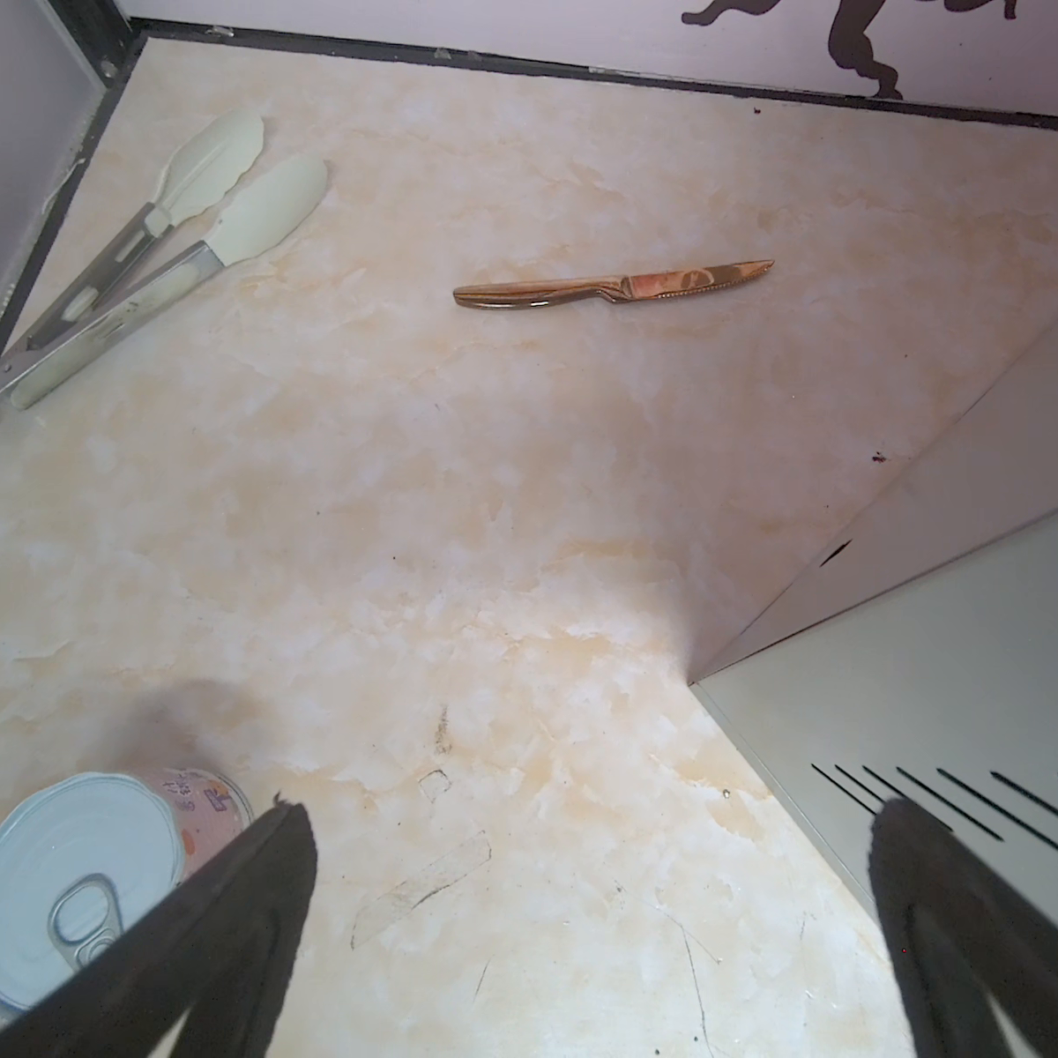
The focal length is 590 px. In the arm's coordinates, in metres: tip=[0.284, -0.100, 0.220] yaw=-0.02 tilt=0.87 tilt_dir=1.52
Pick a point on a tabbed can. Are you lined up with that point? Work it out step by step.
Tabbed can: at (68, 880)
Where the gripper would land if lowered vertically: (561, 800)
Gap right in the image ≈ -0.180 m
Gap up in the image ≈ -0.022 m
Image right, in the arm's axes = (cos(yaw), sin(yaw)) = (cos(-0.02), sin(-0.02)) = (1.000, -0.020)
Image up, in the arm's axes = (-sin(yaw), cos(yaw)) = (0.020, 1.000)
Move = gap right × image right + gap up × image up = -0.180 × (1.000, -0.020) + (-0.022) × (0.020, 1.000) = (-0.180, -0.018) m
New position = tip + move = (0.284, -0.100) + (-0.180, -0.018) = (0.104, -0.118) m
Length of the move = √((-0.180)² + (-0.018)²) = 0.181 m
Lined up (within 0.02 m)? 0.181 ≥ 0.02, so no
